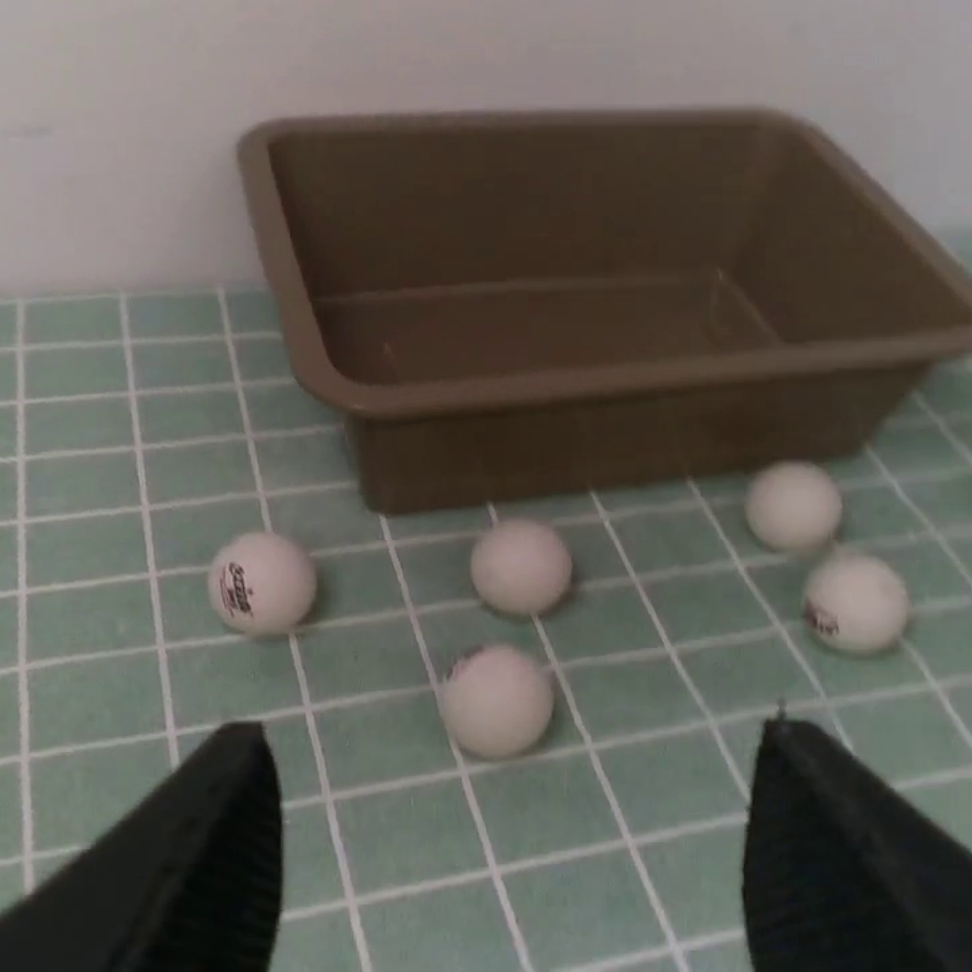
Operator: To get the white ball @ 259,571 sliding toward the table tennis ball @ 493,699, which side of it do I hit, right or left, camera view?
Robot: left
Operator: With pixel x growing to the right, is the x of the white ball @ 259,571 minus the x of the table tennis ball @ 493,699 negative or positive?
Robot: negative
